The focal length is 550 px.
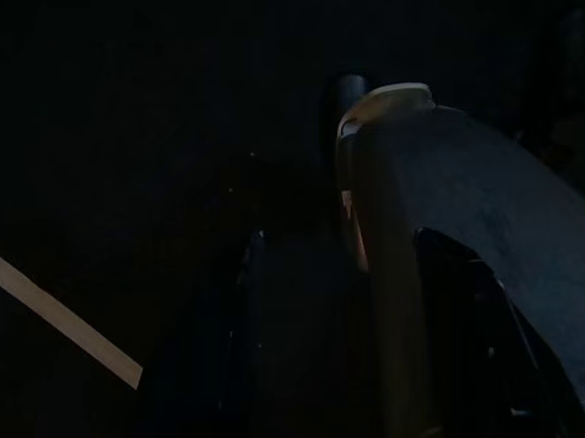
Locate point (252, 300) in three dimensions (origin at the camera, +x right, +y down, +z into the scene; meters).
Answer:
(-0.007, 0.013, 0.092)

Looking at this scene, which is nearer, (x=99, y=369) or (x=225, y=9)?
(x=225, y=9)

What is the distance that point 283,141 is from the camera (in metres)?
0.636

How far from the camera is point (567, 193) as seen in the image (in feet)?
0.522

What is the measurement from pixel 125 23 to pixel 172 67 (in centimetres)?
6.9

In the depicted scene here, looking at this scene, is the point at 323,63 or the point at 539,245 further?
the point at 323,63

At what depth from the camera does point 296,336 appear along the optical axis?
687mm

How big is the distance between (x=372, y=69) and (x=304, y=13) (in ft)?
0.327

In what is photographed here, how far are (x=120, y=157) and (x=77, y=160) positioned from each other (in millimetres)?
49

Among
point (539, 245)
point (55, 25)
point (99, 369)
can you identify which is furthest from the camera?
point (99, 369)

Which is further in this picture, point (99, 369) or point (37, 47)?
point (99, 369)

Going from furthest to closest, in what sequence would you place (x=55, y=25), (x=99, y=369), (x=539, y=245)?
(x=99, y=369) → (x=55, y=25) → (x=539, y=245)

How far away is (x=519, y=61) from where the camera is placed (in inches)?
23.93

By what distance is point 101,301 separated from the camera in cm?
68.1

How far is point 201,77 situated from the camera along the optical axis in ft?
2.028

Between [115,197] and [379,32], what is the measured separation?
0.363 m

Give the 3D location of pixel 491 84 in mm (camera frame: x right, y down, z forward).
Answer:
(230, -156, 614)

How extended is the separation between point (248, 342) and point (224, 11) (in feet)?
1.905

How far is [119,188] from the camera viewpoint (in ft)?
2.120

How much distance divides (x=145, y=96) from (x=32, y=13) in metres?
0.148

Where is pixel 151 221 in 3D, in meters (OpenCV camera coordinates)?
(-0.169, 0.003, 0.658)

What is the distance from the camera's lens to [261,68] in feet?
2.021

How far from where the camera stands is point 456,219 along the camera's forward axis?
0.150m
